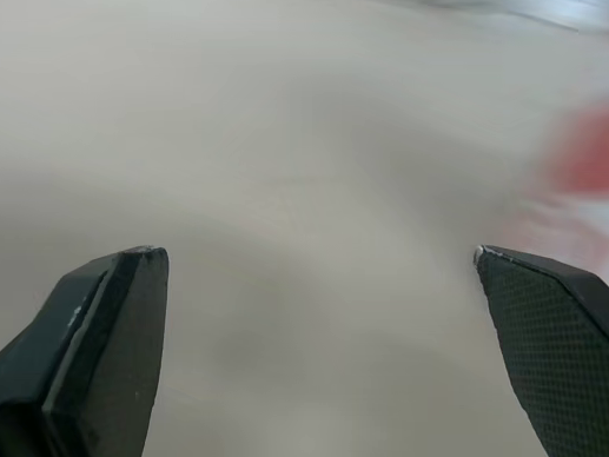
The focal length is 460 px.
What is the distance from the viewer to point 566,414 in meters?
0.074

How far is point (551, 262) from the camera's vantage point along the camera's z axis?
8.6 cm

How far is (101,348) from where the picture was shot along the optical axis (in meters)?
0.061

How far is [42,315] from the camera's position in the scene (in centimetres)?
6.4

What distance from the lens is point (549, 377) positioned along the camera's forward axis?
78 millimetres

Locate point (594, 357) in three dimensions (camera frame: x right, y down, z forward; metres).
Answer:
(0.042, 0.019, 0.068)

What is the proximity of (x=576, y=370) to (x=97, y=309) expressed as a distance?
72mm

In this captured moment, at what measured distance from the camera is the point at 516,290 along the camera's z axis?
0.089 m

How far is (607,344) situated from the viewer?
65mm

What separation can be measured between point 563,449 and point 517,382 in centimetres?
1.5

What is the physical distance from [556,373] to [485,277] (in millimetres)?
29

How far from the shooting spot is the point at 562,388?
0.074m

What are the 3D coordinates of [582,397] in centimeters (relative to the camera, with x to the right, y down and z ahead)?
(4.1, 2.5, 7.0)

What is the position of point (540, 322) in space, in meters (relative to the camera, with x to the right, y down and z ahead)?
(0.040, 0.016, 0.081)

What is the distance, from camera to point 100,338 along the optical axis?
0.062 meters
